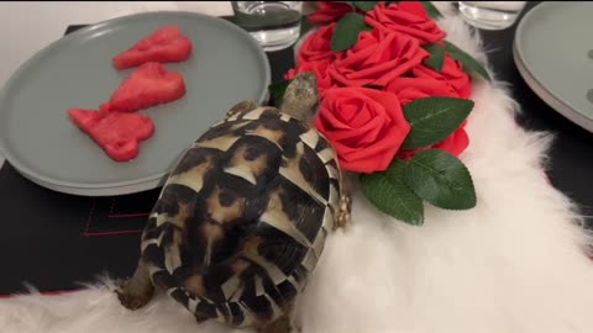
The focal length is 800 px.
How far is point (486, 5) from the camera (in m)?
0.84
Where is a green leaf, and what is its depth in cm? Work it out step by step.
Pixel: (441, 180)
Edges: (410, 160), (475, 202)
Size in pixels = sqrt((475 - 410)**2 + (202 - 160)**2) = 77 px
True size ~ 5.8 cm
Depth = focal length * true size / size in pixels = 800 * 5.8 / 77 = 60.3 cm
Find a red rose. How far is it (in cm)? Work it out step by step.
Pixel: (377, 59)
Edges: (330, 73), (420, 47)
Size in pixels = sqrt((420 - 330)**2 + (73 - 47)**2) = 94 px
True size ~ 7.9 cm
Depth = focal length * true size / size in pixels = 800 * 7.9 / 94 = 67.2 cm
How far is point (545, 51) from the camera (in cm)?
73.9
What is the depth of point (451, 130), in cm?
62.4
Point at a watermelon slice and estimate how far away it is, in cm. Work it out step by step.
Pixel: (114, 131)
Edges: (68, 115), (147, 138)
Size in pixels = sqrt((147 - 68)**2 + (138 - 115)**2) = 82 px
True size ~ 6.7 cm
Depth = focal length * true size / size in pixels = 800 * 6.7 / 82 = 65.4 cm
